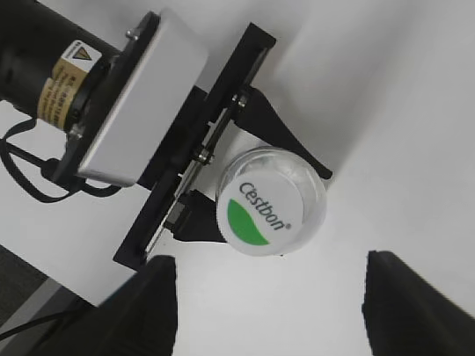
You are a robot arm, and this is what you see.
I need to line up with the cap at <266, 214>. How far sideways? 0.1cm left
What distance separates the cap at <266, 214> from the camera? around 14.3cm
